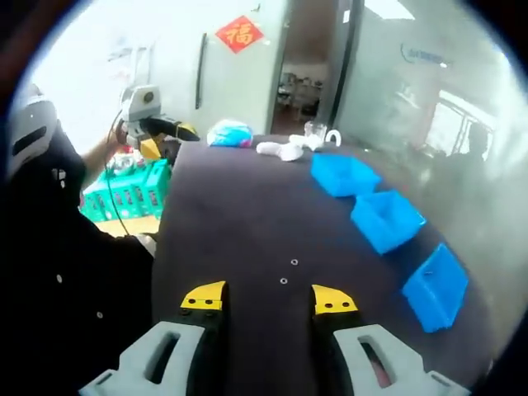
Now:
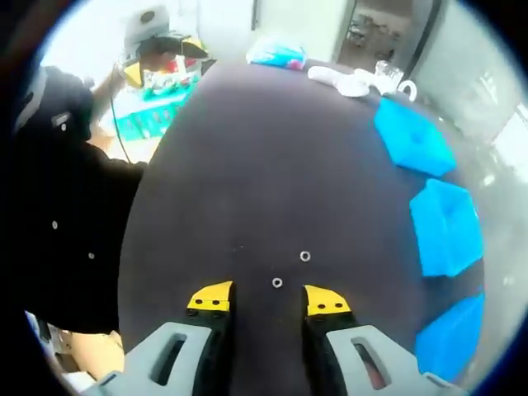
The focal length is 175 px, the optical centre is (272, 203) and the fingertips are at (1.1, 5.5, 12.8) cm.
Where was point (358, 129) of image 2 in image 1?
[301, 183]
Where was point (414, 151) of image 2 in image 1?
[345, 182]
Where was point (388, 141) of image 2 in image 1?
[324, 183]
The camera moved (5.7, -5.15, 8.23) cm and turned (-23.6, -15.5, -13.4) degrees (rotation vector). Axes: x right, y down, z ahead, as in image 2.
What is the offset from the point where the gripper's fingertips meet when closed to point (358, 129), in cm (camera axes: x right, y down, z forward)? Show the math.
Same point in image 1: (301, 183)
Lens distortion: too large to triangulate
Depth ≈ 24.5 cm
Right of the camera ≈ 14.0 cm
Down from the camera ≈ -12.2 cm
Offset = (right, down, depth) - fingertips = (14.0, -12.2, 24.5) - (1.1, 5.5, 12.8) = (12.9, -17.7, 11.7) cm
Would closing now pinch that exact spot? no
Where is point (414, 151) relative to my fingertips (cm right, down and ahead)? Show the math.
Same point in image 1: (345, 182)
Lens distortion: too large to triangulate
Depth ≈ 18.7 cm
Right of the camera ≈ 20.9 cm
Down from the camera ≈ -7.7 cm
Offset = (right, down, depth) - fingertips = (20.9, -7.7, 18.7) - (1.1, 5.5, 12.8) = (19.8, -13.2, 5.9) cm
Would closing now pinch that exact spot? no
